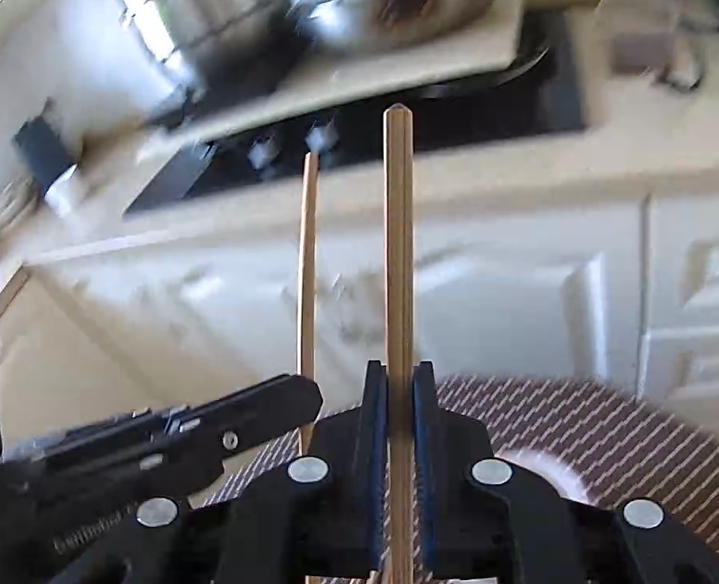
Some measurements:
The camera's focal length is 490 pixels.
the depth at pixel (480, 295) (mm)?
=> About 587 mm
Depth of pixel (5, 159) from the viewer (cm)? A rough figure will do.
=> About 141 cm
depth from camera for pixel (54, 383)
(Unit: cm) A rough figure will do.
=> About 102 cm
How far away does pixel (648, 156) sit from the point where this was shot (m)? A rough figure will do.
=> About 0.38 m
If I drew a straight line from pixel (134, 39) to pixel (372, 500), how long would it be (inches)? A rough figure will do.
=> About 55 in
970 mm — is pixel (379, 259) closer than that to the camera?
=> Yes
